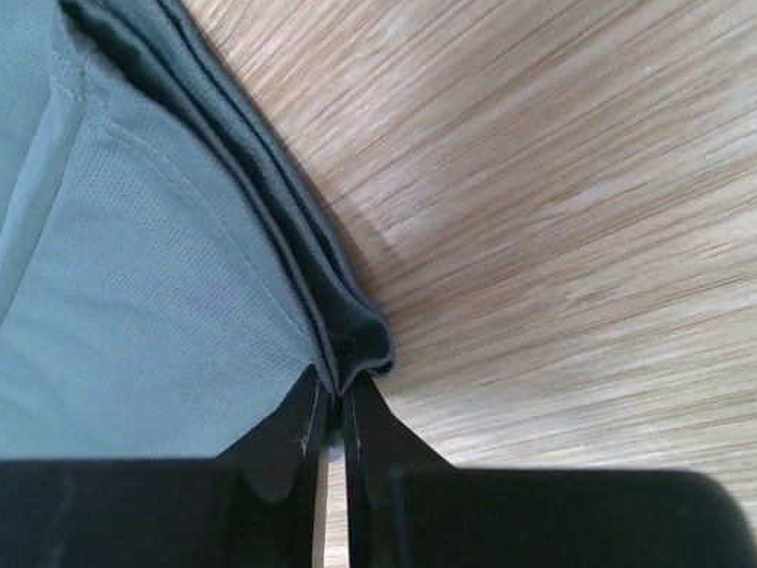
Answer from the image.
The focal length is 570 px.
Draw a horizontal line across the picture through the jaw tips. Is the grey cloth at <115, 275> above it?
Yes.
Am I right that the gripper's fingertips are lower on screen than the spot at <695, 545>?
No.
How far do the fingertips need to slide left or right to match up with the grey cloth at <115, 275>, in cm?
Left 6.8 cm.
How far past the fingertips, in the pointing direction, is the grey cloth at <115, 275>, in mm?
Approx. 37 mm.
